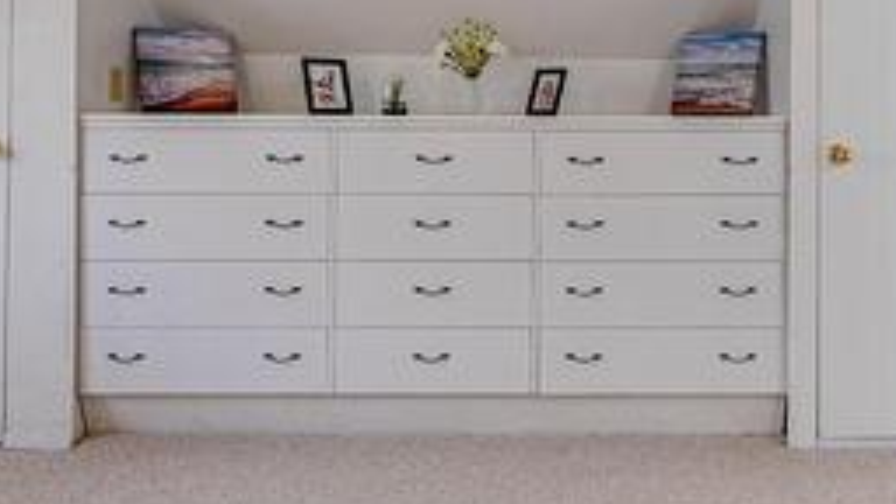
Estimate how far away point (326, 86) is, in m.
3.387
